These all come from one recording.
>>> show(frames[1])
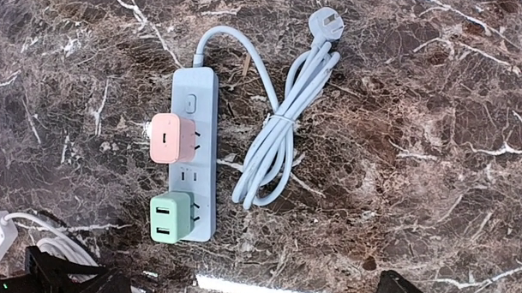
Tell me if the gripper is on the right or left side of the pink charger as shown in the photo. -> right
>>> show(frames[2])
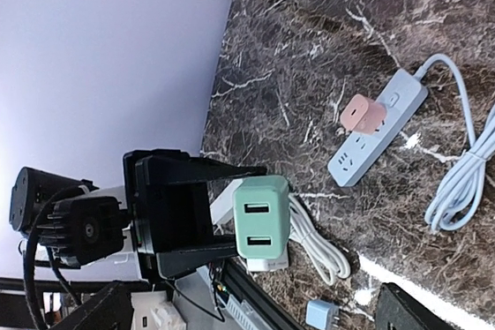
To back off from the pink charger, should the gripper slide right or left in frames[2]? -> left
